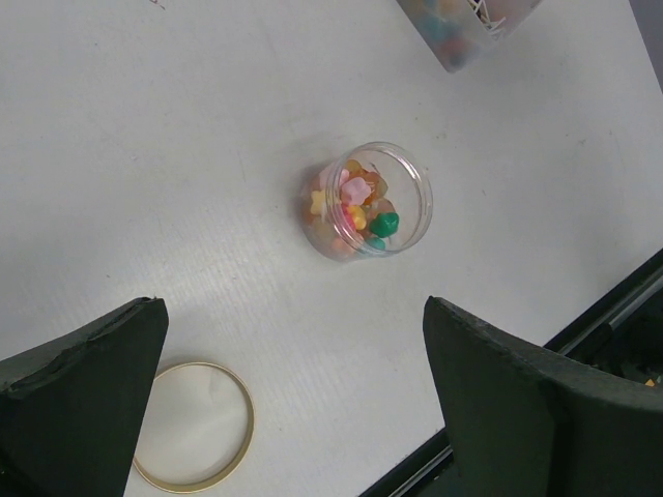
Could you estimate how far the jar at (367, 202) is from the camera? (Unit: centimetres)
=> 33.7
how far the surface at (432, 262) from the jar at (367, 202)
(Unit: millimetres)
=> 106
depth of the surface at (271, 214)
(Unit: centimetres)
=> 34.0
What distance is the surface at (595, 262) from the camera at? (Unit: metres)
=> 0.521
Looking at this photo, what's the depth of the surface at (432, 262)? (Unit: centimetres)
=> 40.8
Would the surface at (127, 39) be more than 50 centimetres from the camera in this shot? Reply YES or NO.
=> NO
